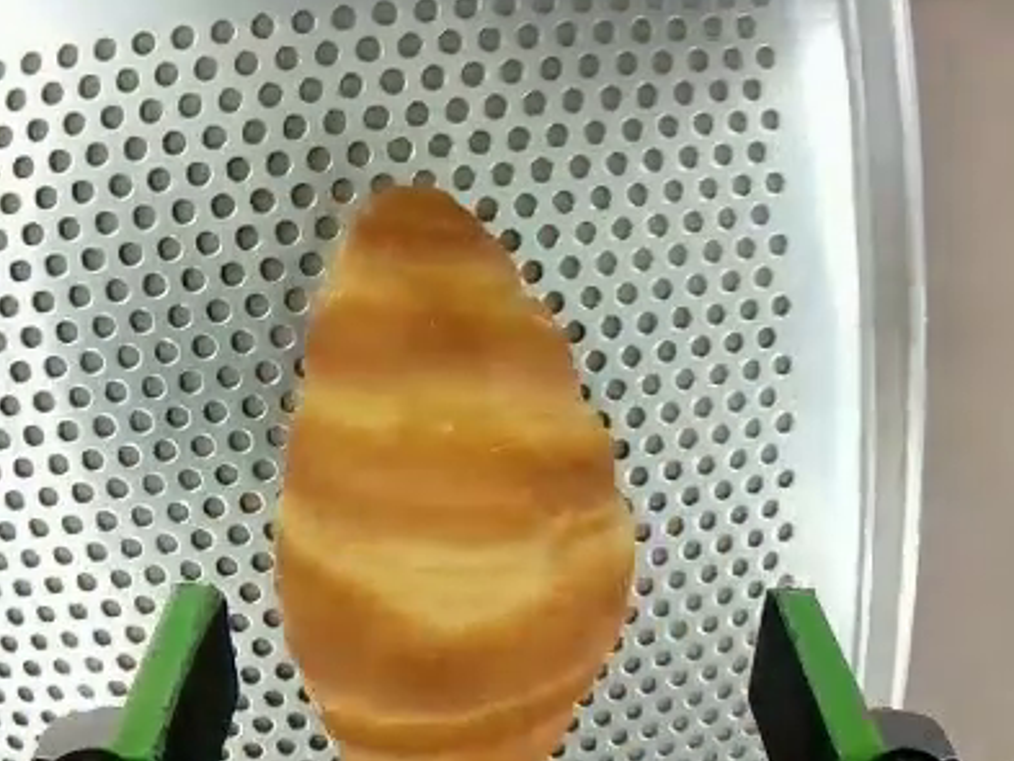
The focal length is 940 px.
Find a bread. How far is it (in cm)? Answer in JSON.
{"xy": [452, 512], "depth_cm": 15.3}
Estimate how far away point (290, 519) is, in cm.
16.4
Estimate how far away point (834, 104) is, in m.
0.197
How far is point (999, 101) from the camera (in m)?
0.204
